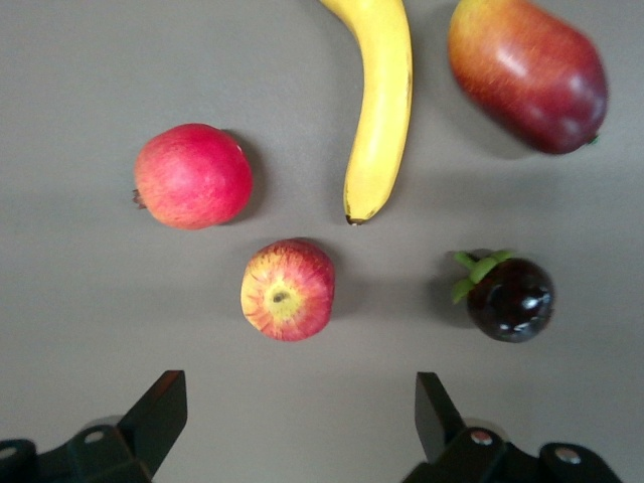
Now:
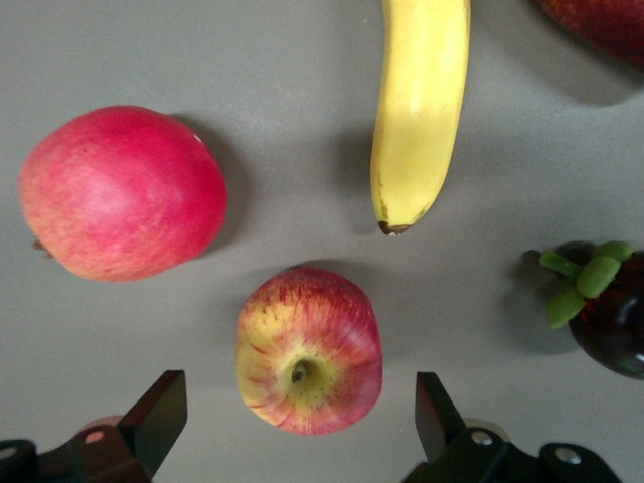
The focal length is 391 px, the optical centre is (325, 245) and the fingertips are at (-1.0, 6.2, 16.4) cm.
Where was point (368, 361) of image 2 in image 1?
[321, 296]
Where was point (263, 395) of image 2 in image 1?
[254, 308]
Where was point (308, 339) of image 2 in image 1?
[286, 277]
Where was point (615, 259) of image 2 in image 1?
[495, 259]
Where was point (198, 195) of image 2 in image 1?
[234, 182]
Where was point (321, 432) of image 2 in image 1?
[287, 339]
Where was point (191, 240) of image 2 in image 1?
[227, 208]
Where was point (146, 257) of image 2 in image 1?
[199, 213]
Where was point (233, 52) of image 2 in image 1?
[269, 96]
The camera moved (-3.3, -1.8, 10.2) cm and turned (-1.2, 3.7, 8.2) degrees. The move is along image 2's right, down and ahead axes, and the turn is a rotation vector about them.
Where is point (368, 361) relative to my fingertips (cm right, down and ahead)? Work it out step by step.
In image 1: (321, 296)
Lens distortion: small
With the camera's turn undone = (321, 296) rotated by (1.2, -3.7, -8.2) degrees = (303, 290)
Shift in y = 290 - 361 = -71 px
Pixels from centre = 290 - 245 = 45 px
Depth = (focal length · move down - pixels from centre · move ahead) / shift = (391 · (-1.8) - 45 · 10.2) / (-71) = (-703.8 - 459) / (-71) = -1162.8 / (-71) = 16.4 cm
Right of the camera = (x - centre x) · depth / focal length = (368 - 325) · 16.4 / 391 = 1.8 cm
Down from the camera = (y - centre y) · depth / focal length = (361 - 245) · 16.4 / 391 = 4.9 cm
Offset = (right, down, depth) - fingertips = (1.8, 4.9, 16.4) - (-1.0, 6.2, 16.4) = (2.8, -1.3, 0.0) cm
Would closing now pinch that exact spot? maybe
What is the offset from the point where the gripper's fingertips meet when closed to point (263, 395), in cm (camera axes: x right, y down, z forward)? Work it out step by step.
In image 1: (254, 308)
Lens distortion: small
With the camera's turn undone = (254, 308) rotated by (1.2, -3.7, -8.2) degrees = (237, 312)
Shift in y = 312 - 395 = -83 px
Pixels from centre = 312 - 245 = 67 px
Depth = (focal length · move down - pixels from centre · move ahead) / shift = (391 · (-1.8) - 67 · 10.2) / (-83) = (-703.8 - 683.4) / (-83) = -1387.2 / (-83) = 16.7 cm
Right of the camera = (x - centre x) · depth / focal length = (263 - 325) · 16.7 / 391 = -2.6 cm
Down from the camera = (y - centre y) · depth / focal length = (395 - 245) · 16.7 / 391 = 6.4 cm
Offset = (right, down, depth) - fingertips = (-2.6, 6.4, 16.7) - (-1.0, 6.2, 16.4) = (-1.6, 0.2, 0.3) cm
Would closing now pinch that exact spot? yes
